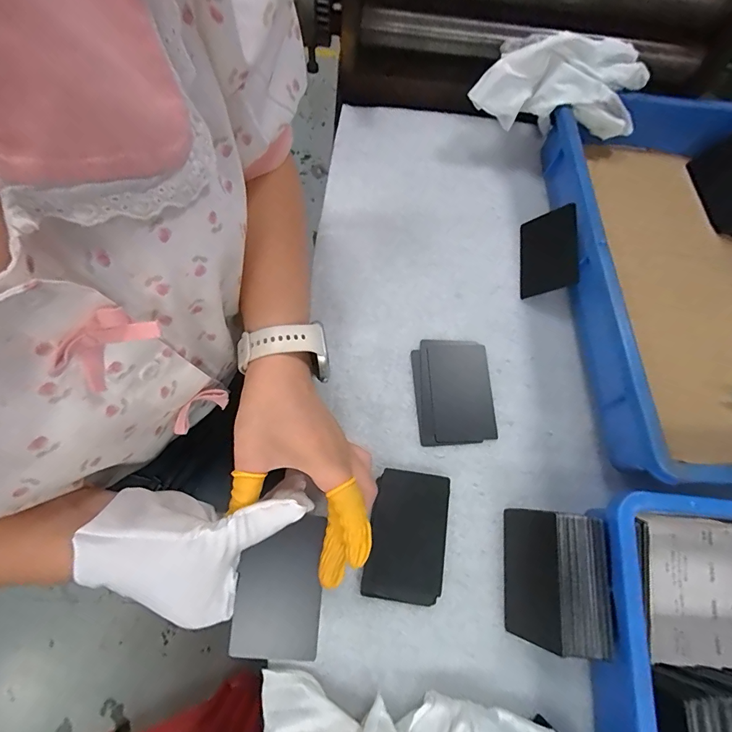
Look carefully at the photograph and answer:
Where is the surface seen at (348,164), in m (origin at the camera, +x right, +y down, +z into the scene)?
(-0.018, -0.213, 0.424)

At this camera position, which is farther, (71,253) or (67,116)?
(71,253)

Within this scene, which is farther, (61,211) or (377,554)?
(377,554)

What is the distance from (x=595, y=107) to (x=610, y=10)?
94 mm

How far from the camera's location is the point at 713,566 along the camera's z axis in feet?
1.02

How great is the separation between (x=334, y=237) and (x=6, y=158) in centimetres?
26.9

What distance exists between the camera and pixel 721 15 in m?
0.39

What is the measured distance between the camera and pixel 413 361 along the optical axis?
0.36m

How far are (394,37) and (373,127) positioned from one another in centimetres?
8.0

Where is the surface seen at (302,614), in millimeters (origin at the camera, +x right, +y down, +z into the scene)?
(-41, 160, 258)

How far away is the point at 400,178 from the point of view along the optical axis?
1.406 ft

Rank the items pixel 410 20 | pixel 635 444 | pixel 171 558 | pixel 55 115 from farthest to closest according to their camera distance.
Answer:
1. pixel 410 20
2. pixel 635 444
3. pixel 171 558
4. pixel 55 115

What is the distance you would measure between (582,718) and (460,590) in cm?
11.4

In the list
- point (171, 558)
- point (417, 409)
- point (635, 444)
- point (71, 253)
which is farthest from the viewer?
point (417, 409)

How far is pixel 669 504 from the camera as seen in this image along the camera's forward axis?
265 millimetres

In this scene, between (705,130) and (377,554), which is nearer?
(377,554)

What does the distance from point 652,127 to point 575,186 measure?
147 mm

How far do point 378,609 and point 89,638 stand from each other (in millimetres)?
936

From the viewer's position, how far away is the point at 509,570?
304 mm

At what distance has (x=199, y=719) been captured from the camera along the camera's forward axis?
0.77 metres

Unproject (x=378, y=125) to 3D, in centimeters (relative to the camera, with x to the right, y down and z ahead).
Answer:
(1.4, -26.7, 44.5)

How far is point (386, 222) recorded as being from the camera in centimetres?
40.4

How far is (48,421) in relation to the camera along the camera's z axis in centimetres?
19.3
